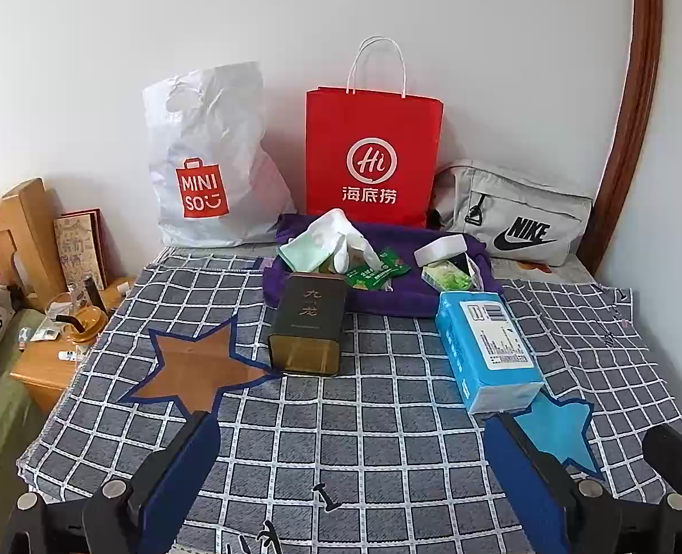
From the lens, the pale green cloth at pixel <304, 254> is about 527 mm away.
In this image, the depth of the spot at pixel <539, 331> is roughly 476 mm.
Between the blue tissue pack at pixel <492, 351> and the red paper bag at pixel <372, 152>, the more distant from the lens is the red paper bag.
Seen from the camera, of the white Miniso bag at pixel <210, 163> and the grey Nike pouch at pixel <517, 217> the further one is the grey Nike pouch.
For the dark tea tin at pixel <308, 325> versus the spot at pixel <580, 73>, closer to the camera is the dark tea tin at pixel <308, 325>.
Checking the white sponge at pixel <440, 251> against the spot at pixel <70, 195>, the one with less depth is the white sponge at pixel <440, 251>.
The estimated depth of the purple cloth tray at pixel <392, 297> from the camera is 476 mm.
The spot at pixel <483, 324> has a depth from the camera of 401 mm.
